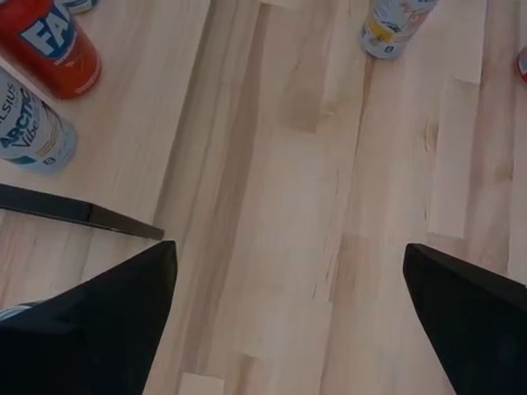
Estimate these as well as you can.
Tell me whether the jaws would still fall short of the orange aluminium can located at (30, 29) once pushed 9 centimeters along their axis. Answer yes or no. Yes.
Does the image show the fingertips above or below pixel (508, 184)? Below.
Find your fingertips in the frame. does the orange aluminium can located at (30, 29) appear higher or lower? Higher.
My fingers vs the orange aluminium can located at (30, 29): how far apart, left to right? Left: 17.8 centimeters.
